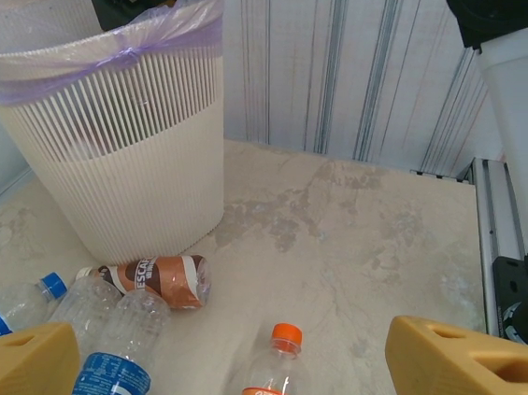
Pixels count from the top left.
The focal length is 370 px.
Query: To grab the orange-capped bottle at (273,392) from the side while staying clear of the brown bottle at (158,277), approach from its right or left side, camera's view?
Result: right
Query: If the photo were rotated 90 degrees counterclockwise, would the orange-capped bottle at (273,392) appear above or below the brown bottle at (158,277)?
Result: above
